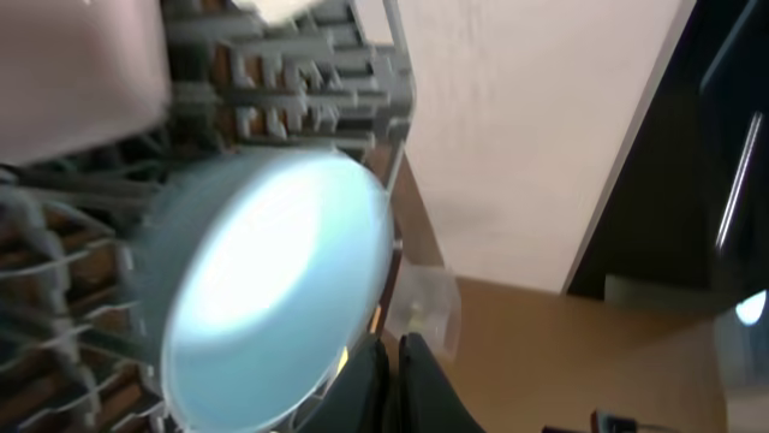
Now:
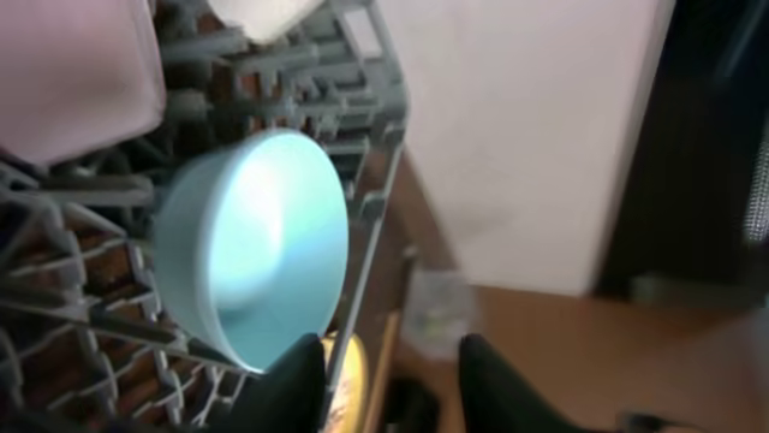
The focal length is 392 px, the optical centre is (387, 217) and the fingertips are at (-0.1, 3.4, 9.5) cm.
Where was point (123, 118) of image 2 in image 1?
[126, 116]
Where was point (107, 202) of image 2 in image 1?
[94, 202]
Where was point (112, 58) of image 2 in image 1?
[116, 48]
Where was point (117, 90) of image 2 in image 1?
[119, 86]
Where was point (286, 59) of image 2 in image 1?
[296, 45]
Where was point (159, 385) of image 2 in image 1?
[142, 393]
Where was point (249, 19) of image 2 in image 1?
[264, 3]
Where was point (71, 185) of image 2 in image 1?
[54, 184]
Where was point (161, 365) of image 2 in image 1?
[146, 372]
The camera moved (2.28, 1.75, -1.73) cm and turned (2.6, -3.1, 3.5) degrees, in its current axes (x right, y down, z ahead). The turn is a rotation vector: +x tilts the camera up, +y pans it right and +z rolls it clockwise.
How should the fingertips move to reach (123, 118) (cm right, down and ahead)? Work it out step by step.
In image 1: (126, 116)
Lens distortion: small
With the camera's turn undone = (126, 116) rotated by (-2.6, 3.1, -3.5) degrees = (153, 153)
Parallax in y = 153 − 118 = 35 px
Pixels from centre = 153 − 217 = -64 px
Depth = (focal length × move down − pixels from centre × move ahead) / parallax = (392 × 1.75 − (-64) × (-1.73)) / 35 = (686 − 110.72) / 35 = 575.28 / 35 = 16.4 cm
Right of the camera ≈ -11.2 cm
Down from the camera ≈ -4.2 cm
From the fingertips = (right, down, depth) − fingertips = (-11.2, -4.2, 16.4) − (-0.1, 3.4, 9.5) = (-11.1, -7.6, 6.9) cm
Between the fingers? no
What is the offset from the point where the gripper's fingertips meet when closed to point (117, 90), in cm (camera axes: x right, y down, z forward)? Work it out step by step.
In image 1: (119, 86)
Lens distortion: small
With the camera's turn undone = (119, 86) rotated by (-2.6, 3.1, -3.5) degrees = (146, 125)
Parallax in y = 125 − 90 = 35 px
Pixels from centre = 125 − 217 = -92 px
Depth = (focal length × move down − pixels from centre × move ahead) / parallax = (392 × 1.75 − (-92) × (-1.73)) / 35 = (686 − 159.16) / 35 = 526.84 / 35 = 15.1 cm
Right of the camera ≈ -10.6 cm
Down from the camera ≈ -4.9 cm
From the fingertips = (right, down, depth) − fingertips = (-10.6, -4.9, 15.1) − (-0.1, 3.4, 9.5) = (-10.5, -8.3, 5.6) cm
Between the fingers? no
